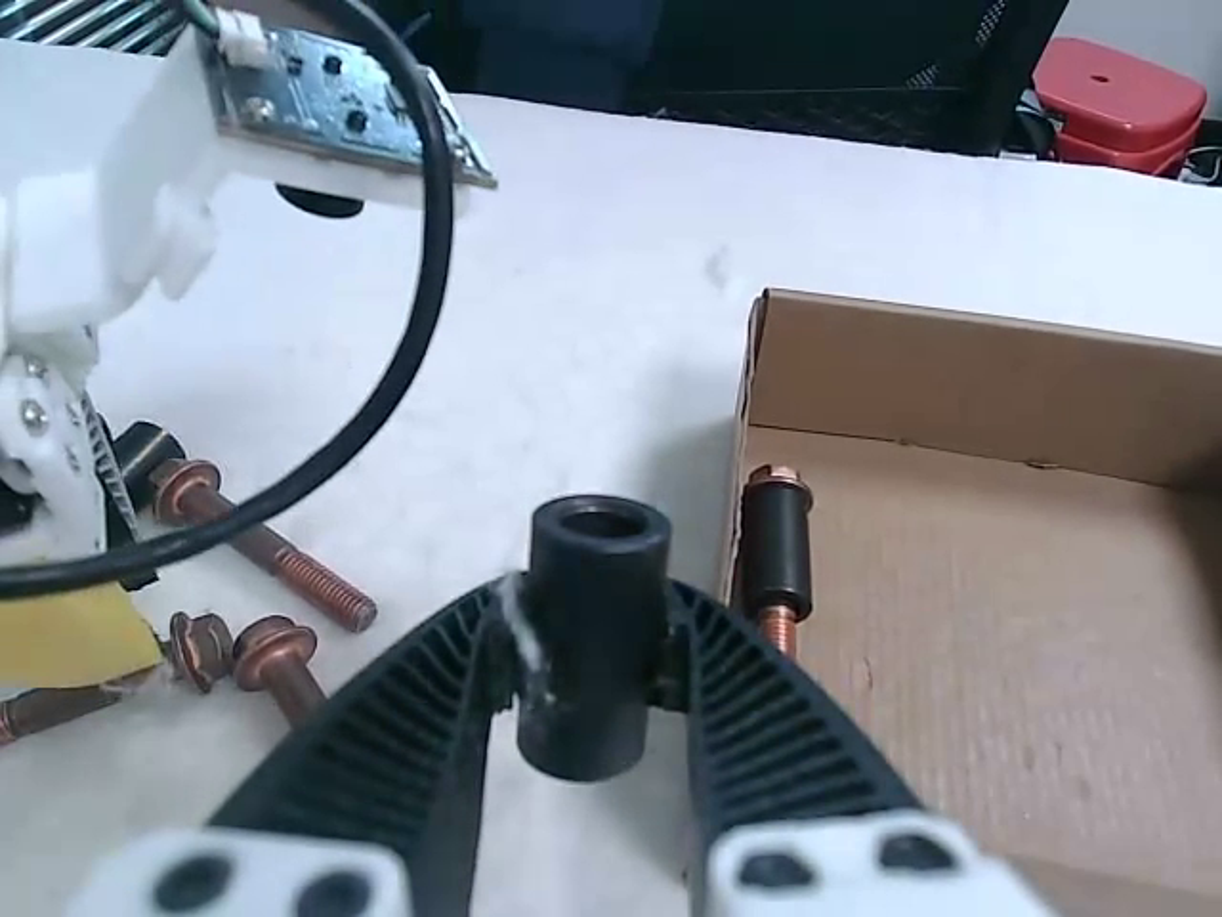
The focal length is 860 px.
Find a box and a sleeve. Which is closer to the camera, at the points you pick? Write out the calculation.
Box: pixel (955, 373), depth ~ 30.1 cm
Sleeve: pixel (596, 575), depth ~ 11.6 cm
Depths: 11.6 < 30.1
Closer: sleeve
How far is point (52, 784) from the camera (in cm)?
21.7
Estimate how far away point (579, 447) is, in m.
0.321
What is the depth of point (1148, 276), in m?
0.437
